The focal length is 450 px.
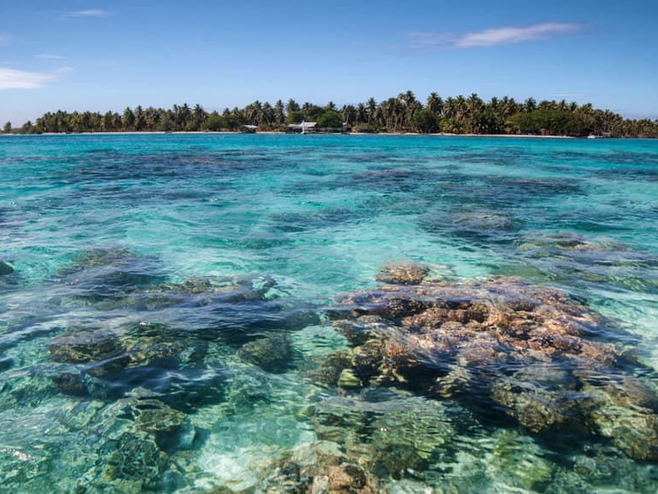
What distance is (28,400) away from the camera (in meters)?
4.77

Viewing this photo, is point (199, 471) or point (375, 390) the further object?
point (375, 390)

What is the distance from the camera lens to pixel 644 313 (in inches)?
283

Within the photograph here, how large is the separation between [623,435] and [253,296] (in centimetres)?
549

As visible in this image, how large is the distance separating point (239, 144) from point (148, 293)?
239 feet

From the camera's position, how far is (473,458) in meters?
4.03

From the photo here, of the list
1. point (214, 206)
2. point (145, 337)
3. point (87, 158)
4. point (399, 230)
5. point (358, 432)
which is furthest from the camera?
point (87, 158)

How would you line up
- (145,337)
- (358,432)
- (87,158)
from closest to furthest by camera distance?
(358,432) → (145,337) → (87,158)

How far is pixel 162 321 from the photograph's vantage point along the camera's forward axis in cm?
663

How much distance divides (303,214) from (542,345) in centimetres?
1083

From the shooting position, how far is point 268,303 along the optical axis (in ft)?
24.7

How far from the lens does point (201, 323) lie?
6631 mm

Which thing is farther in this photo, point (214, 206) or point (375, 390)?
point (214, 206)

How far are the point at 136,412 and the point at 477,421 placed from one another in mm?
3416

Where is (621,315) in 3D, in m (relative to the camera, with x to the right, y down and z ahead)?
(4.57, 1.08, 7.05)

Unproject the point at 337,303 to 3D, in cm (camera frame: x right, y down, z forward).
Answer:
(13, 94, 748)

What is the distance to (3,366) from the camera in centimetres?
536

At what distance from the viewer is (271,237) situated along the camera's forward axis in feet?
40.3

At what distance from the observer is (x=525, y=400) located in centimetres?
473

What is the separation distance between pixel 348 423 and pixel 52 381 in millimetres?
3361

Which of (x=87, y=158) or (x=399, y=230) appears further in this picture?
(x=87, y=158)

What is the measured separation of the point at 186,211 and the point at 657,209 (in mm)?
18117

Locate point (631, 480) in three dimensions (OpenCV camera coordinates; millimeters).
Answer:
(2530, 1952, 3754)
